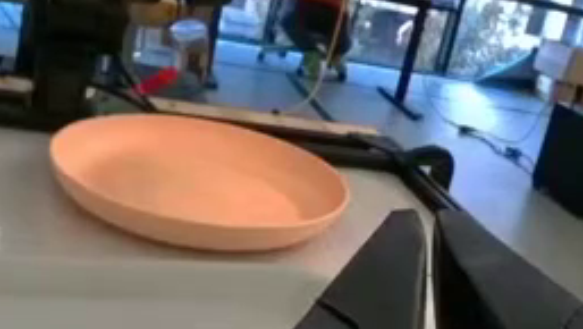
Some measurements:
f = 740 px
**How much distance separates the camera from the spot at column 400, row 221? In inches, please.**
roughly 3.9 inches

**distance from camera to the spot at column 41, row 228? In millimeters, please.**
roughly 635 millimeters

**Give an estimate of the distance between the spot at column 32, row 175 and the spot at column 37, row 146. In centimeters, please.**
roughly 7.7 centimeters

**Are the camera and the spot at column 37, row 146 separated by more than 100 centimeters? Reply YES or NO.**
NO

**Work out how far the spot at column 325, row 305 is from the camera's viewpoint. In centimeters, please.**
roughly 7.4 centimeters

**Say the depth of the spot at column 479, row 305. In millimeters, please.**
roughly 75 millimeters

